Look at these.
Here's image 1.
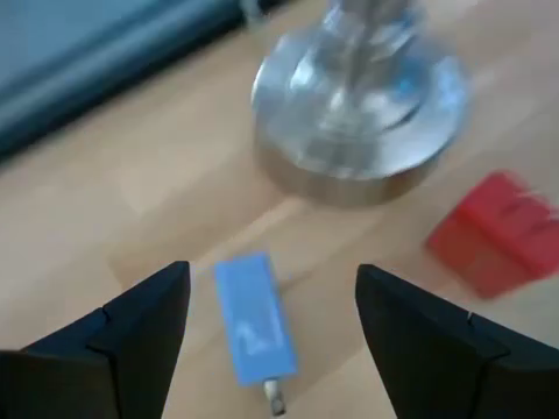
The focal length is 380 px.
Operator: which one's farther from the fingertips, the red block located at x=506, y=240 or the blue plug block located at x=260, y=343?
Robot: the red block
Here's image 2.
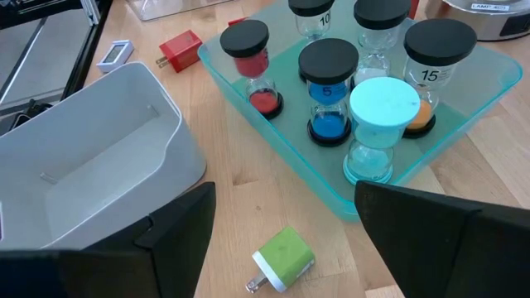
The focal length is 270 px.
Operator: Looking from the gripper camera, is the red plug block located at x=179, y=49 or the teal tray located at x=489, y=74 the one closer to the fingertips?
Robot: the teal tray
